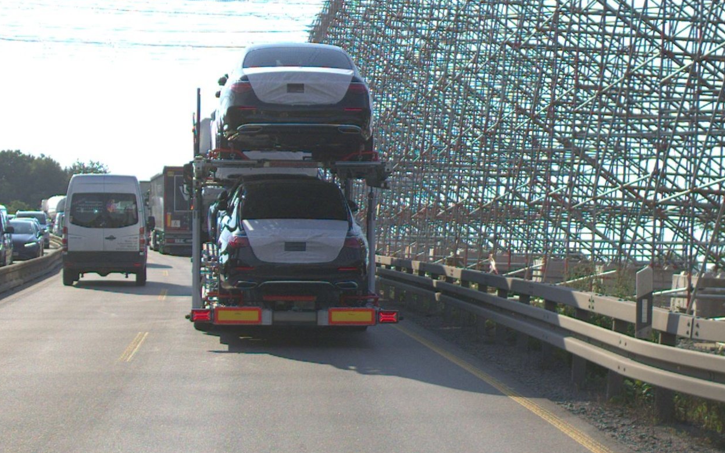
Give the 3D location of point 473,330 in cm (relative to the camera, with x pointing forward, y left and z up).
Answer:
(2854, -159, -147)

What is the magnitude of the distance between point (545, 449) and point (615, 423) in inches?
78.0

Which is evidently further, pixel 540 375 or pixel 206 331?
pixel 206 331

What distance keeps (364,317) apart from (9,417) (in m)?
9.03

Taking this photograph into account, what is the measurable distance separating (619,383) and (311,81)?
6.47 meters

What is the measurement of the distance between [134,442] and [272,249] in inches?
393

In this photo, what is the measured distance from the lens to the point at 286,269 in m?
25.4

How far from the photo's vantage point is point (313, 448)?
13558 millimetres

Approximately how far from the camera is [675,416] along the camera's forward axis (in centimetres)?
1523

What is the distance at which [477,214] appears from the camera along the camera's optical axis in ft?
210

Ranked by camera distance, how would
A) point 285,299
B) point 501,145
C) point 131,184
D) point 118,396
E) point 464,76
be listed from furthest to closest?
point 464,76
point 501,145
point 131,184
point 285,299
point 118,396

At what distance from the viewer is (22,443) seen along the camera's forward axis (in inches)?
529

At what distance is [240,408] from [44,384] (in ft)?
8.88

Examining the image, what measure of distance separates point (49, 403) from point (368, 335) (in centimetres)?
1105

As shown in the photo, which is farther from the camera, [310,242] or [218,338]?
[218,338]

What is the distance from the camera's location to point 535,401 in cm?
1748

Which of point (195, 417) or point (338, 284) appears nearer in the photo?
point (195, 417)

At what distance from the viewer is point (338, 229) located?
23.7 metres

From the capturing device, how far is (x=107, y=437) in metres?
14.0

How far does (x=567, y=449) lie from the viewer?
13.7 m

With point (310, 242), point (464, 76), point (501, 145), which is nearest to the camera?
point (310, 242)

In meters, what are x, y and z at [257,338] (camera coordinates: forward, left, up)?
(26.10, 1.37, -1.45)

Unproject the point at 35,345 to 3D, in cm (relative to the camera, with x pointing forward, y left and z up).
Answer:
(2387, 393, -142)
